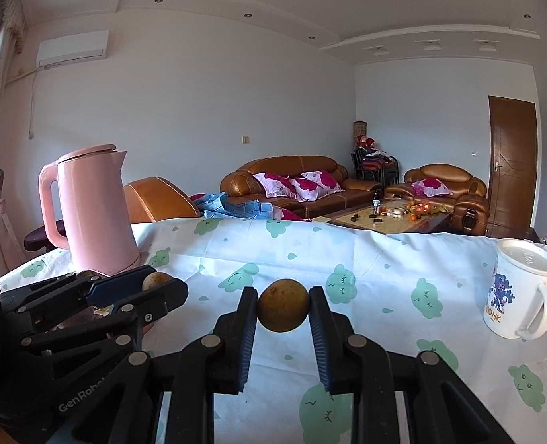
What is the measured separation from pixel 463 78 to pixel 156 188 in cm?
447.7

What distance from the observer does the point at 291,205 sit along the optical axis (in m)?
2.258

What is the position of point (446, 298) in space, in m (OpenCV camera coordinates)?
(0.230, 0.100, 0.254)

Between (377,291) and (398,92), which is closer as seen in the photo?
(377,291)

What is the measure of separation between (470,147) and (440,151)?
54.8 centimetres

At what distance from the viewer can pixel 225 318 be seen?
93 mm

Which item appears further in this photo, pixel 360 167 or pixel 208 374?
pixel 360 167

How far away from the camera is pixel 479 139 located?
2.624 m

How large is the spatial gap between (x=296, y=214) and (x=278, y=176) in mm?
581

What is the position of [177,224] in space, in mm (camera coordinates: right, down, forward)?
(-189, 4, 456)

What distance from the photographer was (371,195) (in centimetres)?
315.0

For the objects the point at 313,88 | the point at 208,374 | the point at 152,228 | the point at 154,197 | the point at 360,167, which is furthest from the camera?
the point at 360,167

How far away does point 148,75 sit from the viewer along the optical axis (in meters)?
1.994

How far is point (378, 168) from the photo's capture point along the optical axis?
3622 millimetres

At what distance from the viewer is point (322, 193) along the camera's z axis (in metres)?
2.810

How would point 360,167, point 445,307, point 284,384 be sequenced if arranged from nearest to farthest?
point 284,384 < point 445,307 < point 360,167

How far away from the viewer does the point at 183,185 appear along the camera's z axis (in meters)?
2.531

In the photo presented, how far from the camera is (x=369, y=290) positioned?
30.0 cm

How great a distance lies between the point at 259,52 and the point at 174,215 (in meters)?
2.764

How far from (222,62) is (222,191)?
1.633 m

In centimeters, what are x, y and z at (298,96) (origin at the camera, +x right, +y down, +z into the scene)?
(36.0, -188.7, 331.2)

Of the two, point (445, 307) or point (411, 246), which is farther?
point (411, 246)

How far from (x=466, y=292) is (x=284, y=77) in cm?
360.3
